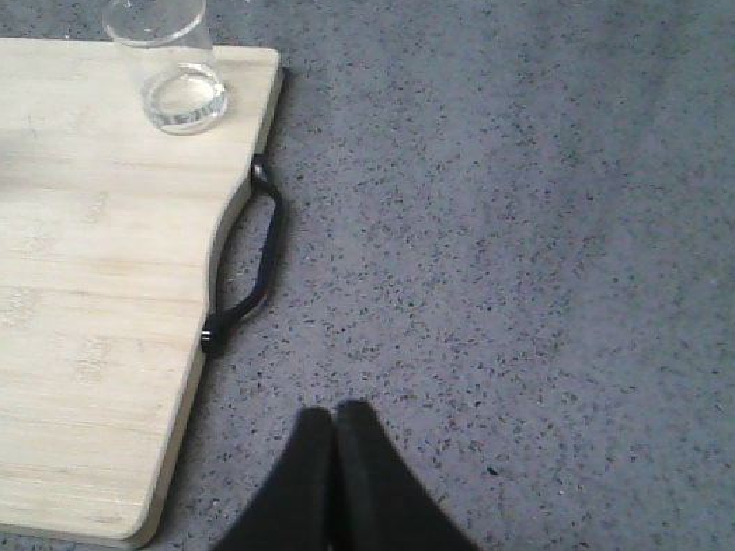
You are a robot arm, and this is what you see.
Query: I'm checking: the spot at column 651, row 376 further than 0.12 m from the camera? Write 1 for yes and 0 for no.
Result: 1
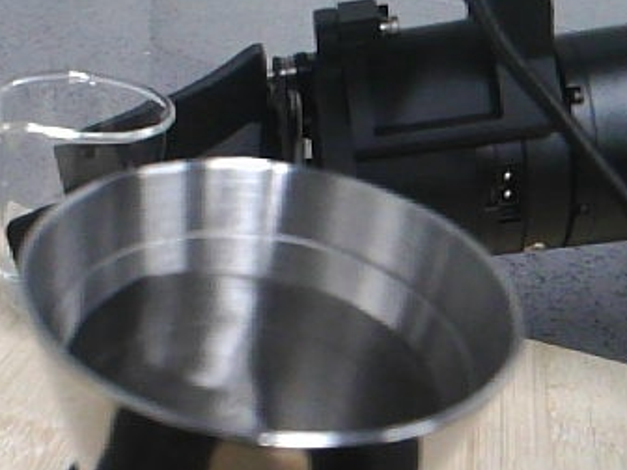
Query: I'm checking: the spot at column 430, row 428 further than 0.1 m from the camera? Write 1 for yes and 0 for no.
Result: 0
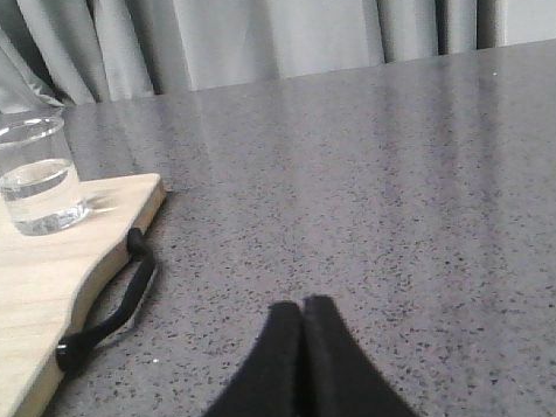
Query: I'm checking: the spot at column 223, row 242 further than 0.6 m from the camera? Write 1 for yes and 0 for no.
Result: 0
